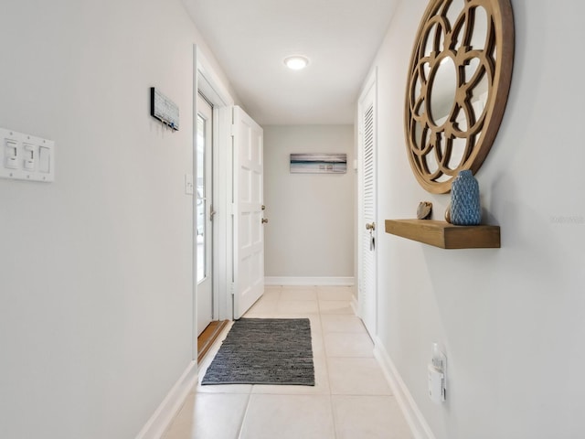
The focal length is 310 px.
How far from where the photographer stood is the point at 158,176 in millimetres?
1558

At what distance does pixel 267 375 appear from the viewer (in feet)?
6.66

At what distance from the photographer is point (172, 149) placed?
67.7 inches

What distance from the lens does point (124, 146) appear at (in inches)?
49.8

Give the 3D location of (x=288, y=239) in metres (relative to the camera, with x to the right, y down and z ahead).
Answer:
(-0.06, 0.28, 4.49)

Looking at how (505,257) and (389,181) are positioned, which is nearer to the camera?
(505,257)

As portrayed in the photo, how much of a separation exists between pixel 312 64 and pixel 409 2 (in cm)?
105

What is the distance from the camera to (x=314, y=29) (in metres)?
2.10

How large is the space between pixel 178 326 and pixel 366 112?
7.46 ft

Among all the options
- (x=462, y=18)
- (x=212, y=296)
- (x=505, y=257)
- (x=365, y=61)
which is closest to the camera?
(x=505, y=257)

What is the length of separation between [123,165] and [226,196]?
5.65 ft

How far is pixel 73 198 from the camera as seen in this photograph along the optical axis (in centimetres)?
97

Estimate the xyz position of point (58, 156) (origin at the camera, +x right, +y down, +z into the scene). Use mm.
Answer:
(-675, -180, 906)

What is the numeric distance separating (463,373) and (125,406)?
1.26 metres

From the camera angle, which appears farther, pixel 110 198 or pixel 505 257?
pixel 110 198

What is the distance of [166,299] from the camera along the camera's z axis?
64.8 inches

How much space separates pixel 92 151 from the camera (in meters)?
1.07

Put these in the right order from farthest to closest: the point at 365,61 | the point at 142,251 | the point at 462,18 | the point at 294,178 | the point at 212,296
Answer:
the point at 294,178
the point at 212,296
the point at 365,61
the point at 142,251
the point at 462,18

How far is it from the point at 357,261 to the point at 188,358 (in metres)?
1.89

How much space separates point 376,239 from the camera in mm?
2344

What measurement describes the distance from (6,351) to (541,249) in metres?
1.27

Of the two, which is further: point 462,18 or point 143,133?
point 143,133

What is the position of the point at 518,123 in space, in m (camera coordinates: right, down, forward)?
(0.56, -0.24, 0.78)
